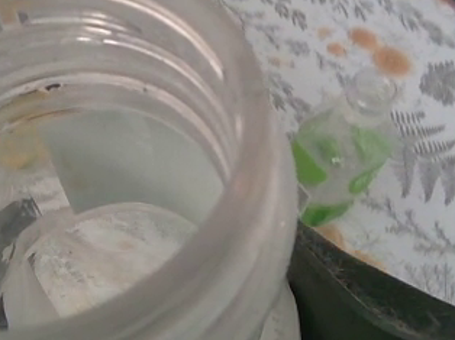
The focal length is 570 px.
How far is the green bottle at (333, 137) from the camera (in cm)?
40.0
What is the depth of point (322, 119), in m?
0.396
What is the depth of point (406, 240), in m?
0.474
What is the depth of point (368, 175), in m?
0.406
